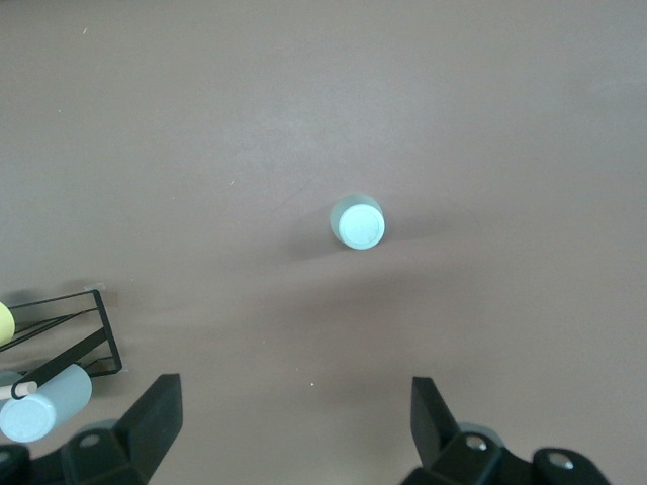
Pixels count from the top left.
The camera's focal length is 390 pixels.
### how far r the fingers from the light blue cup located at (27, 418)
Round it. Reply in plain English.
The straight-line distance between the gripper tips and the light blue cup located at (27, 418) is 17 in.

